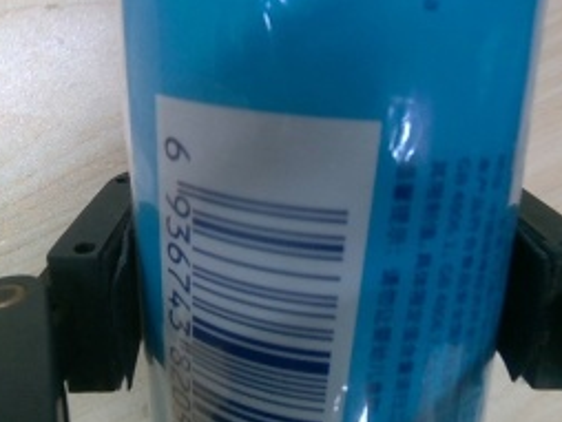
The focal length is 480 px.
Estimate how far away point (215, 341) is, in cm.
6.3
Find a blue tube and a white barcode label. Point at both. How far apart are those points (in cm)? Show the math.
Blue tube: pixel (332, 25), depth ~ 5.2 cm
White barcode label: pixel (266, 173), depth ~ 5.6 cm
Gap across the image ~ 1.7 cm
Depth gap = 5.6 - 5.2 = 0.4 cm
Distance = sqrt(gap across the image**2 + depth gap**2) = sqrt(1.7**2 + 0.4**2) = 1.7 cm
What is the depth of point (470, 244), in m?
0.061
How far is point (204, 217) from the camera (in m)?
0.060
